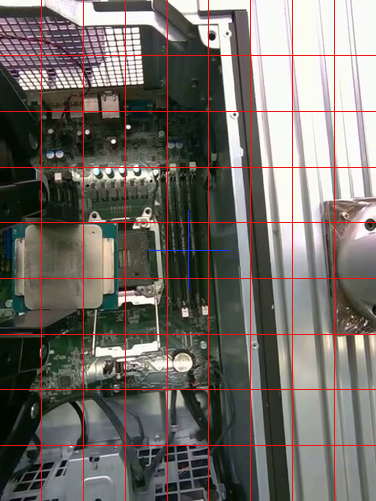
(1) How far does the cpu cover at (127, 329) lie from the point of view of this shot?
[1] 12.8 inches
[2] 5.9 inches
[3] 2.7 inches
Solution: [1] 12.8 inches
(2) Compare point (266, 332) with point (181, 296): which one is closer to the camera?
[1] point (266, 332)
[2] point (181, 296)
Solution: [1] point (266, 332)
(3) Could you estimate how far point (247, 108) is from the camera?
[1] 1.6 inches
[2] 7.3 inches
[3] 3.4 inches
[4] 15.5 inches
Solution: [2] 7.3 inches
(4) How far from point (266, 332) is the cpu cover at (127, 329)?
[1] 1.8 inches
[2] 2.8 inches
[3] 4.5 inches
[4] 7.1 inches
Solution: [4] 7.1 inches
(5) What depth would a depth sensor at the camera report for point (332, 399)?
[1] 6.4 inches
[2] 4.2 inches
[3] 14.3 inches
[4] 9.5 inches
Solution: [3] 14.3 inches
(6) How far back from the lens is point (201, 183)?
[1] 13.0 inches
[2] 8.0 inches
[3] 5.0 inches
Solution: [1] 13.0 inches
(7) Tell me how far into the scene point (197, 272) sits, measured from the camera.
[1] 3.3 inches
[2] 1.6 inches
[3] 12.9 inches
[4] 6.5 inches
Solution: [3] 12.9 inches
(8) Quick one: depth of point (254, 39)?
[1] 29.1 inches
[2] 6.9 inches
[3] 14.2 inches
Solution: [3] 14.2 inches
